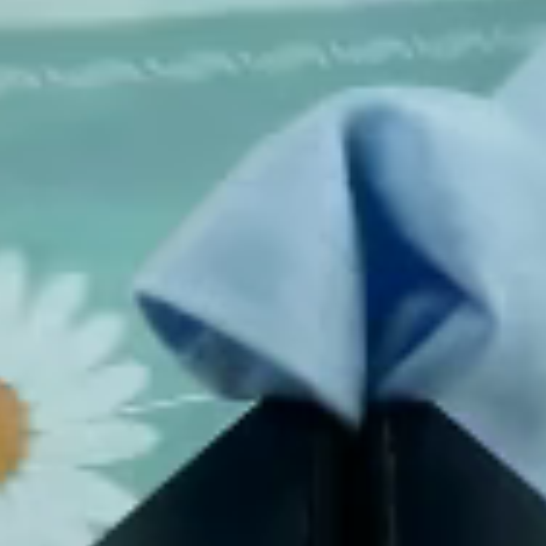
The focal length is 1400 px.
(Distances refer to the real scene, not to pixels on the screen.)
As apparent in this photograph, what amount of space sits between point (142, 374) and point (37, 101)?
97 millimetres

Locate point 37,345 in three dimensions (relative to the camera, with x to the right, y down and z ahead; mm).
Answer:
(-75, 23, 453)

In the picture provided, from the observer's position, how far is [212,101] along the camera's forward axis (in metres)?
0.49

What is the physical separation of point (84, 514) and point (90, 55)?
0.498 feet

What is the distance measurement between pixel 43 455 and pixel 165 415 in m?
0.04

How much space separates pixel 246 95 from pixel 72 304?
0.319 feet

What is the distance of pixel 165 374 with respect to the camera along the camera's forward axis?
467mm

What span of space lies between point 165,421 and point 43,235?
0.07m

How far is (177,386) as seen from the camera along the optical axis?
468 mm

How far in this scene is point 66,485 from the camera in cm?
45.1

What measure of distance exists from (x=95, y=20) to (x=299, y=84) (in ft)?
0.25

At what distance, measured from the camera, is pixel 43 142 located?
0.46m

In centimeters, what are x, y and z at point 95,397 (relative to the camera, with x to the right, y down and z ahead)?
(-5.7, 4.0, 45.8)

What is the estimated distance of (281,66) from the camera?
1.635ft

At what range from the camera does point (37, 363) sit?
453 millimetres

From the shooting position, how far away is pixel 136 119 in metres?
0.48

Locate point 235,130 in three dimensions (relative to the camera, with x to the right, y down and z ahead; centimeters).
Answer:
(-1.3, -5.0, 48.8)

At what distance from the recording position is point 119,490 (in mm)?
456
